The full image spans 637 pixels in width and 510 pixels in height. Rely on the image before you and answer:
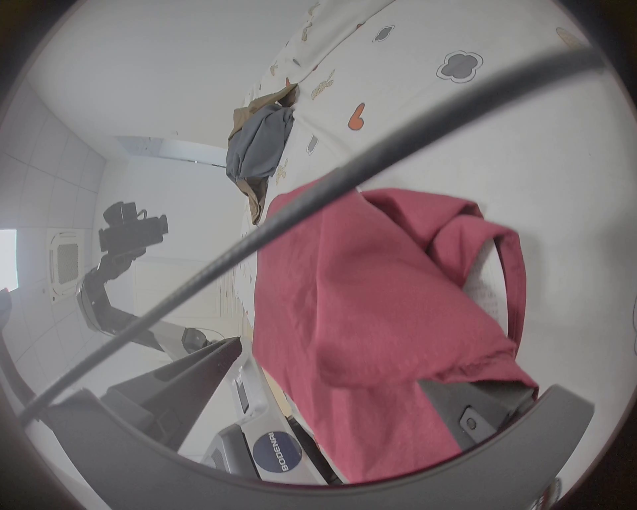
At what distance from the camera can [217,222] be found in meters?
2.596

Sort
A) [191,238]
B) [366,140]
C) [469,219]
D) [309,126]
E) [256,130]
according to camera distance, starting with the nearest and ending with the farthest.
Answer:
[469,219] → [366,140] → [309,126] → [256,130] → [191,238]

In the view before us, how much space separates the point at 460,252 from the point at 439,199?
0.037 meters

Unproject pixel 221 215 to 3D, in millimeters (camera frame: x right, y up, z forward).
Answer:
(-1603, 658, 2624)

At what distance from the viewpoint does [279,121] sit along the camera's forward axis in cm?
41.4

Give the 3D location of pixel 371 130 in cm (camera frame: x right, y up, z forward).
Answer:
(6.3, 14.5, 16.8)

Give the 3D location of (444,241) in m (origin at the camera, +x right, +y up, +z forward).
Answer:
(0.077, 0.009, 0.089)

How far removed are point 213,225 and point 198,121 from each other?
1682mm

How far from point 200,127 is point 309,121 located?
185.0 centimetres

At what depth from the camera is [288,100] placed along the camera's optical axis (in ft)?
1.469

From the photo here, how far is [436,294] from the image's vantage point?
71 mm

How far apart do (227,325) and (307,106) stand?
2.950 m

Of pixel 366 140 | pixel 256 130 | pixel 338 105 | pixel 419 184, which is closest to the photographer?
pixel 419 184

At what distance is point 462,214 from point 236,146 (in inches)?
23.17

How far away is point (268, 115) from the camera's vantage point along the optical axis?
406mm

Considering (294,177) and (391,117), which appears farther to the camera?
(294,177)

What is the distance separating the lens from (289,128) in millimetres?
428

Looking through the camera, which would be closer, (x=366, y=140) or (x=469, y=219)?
(x=469, y=219)

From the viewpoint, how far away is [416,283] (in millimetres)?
78

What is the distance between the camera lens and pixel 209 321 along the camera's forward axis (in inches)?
90.39

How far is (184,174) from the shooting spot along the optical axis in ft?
7.409

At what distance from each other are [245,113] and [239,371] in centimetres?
77.7
